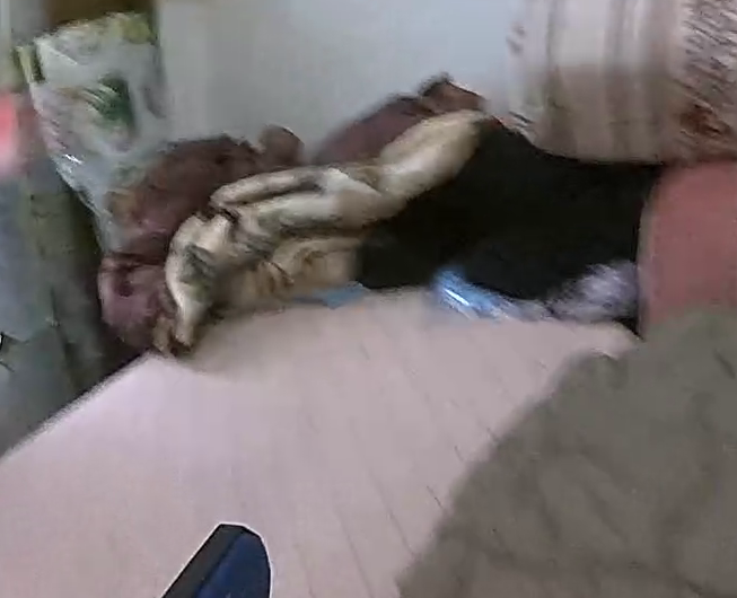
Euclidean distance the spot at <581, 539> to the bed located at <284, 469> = 12.0 inches.
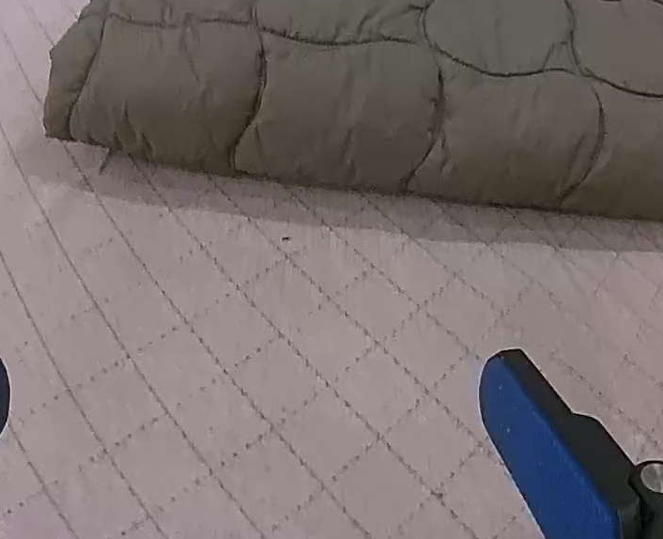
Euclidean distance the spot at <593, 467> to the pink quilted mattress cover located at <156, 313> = 9.4 inches.
